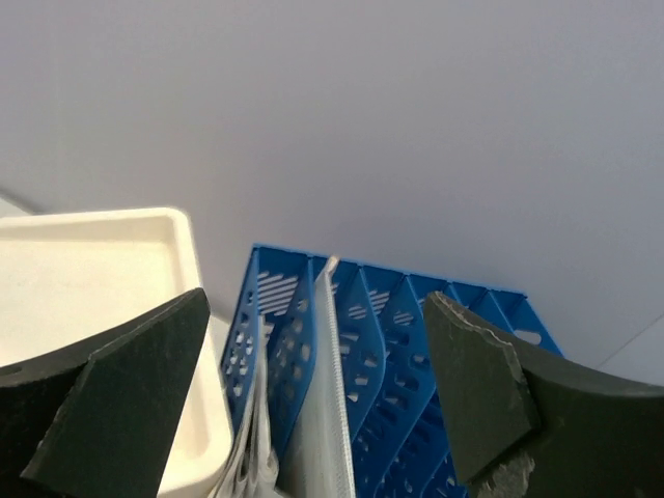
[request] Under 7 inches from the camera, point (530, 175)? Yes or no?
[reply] No
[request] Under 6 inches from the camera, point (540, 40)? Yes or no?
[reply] No
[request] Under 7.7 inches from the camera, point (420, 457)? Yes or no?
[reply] No
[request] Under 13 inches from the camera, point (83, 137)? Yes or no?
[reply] No
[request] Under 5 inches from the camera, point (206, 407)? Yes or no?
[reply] No
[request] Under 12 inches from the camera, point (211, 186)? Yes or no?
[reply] No
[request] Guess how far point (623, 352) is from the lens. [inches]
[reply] 18.5 inches
